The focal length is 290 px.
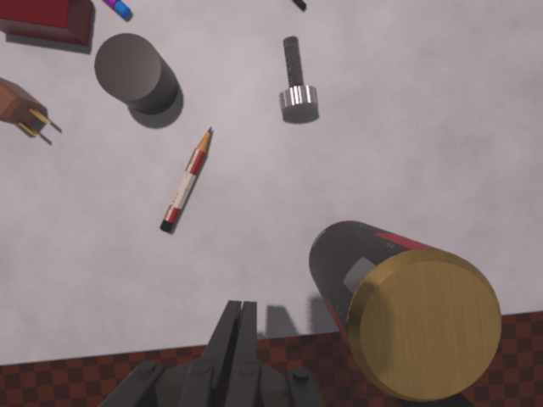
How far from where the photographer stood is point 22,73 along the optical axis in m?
0.230

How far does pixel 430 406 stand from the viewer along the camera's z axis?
42.2 centimetres

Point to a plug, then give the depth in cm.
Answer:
(19,107), 20.8 cm

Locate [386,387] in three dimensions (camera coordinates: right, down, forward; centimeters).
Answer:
(4.8, 7.6, 12.1)

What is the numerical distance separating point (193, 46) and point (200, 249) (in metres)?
0.163

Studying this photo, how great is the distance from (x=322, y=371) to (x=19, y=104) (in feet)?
3.181

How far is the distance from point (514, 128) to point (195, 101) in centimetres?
26.0

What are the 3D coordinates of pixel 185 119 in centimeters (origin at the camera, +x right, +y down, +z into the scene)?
(-6.9, -6.8, 23.4)

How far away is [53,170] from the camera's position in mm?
234

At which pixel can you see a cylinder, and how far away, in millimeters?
(136, 74), 195 millimeters

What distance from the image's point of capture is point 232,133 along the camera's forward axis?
235mm

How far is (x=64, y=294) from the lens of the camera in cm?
23.9

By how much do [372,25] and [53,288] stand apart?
1.098 feet

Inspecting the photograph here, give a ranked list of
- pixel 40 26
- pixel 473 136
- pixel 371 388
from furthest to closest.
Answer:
pixel 371 388
pixel 473 136
pixel 40 26

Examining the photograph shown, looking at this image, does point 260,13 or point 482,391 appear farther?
point 482,391

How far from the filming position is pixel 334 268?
16.0cm

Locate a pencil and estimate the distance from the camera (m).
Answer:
(185, 184), 0.227 m

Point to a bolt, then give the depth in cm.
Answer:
(298, 94), 20.6 cm

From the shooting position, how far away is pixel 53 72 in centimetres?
23.0

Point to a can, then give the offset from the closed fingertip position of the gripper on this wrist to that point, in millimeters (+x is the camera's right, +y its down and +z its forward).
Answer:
(406,309), offset (69, -14, -20)

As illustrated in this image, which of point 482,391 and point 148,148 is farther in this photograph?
point 482,391

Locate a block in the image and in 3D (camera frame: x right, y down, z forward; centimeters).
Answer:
[47,19], at (-15.6, -12.8, 20.3)

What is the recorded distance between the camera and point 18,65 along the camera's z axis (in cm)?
23.0
